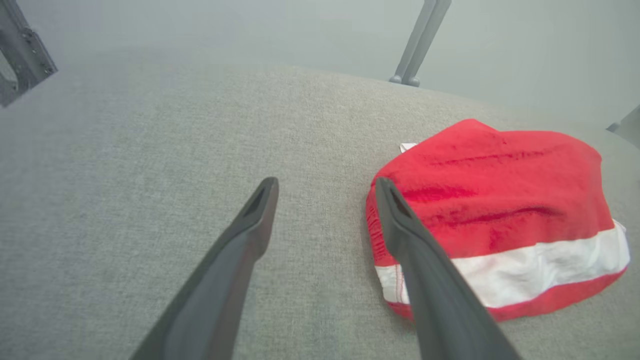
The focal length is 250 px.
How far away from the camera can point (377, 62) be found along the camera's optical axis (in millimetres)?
715

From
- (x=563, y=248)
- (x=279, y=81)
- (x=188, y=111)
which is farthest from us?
(x=279, y=81)

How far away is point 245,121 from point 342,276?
171mm

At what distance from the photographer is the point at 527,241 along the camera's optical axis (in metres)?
0.15

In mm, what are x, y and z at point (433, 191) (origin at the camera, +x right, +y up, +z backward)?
(79, -12, -171)

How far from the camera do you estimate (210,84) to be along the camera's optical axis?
274mm

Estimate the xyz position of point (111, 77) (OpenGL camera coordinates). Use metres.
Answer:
(-0.227, 0.104, -0.252)

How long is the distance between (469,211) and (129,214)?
228 millimetres

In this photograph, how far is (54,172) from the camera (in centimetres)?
17.2

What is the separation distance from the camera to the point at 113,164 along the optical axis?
18.5 centimetres

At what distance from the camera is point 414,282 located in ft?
0.24

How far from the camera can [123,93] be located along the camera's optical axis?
23.9 centimetres

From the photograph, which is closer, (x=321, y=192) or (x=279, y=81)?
(x=321, y=192)

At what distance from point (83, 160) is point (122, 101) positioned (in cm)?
7.8

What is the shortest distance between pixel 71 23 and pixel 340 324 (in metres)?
0.81

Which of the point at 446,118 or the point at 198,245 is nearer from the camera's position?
the point at 198,245

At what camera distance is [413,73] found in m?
0.74
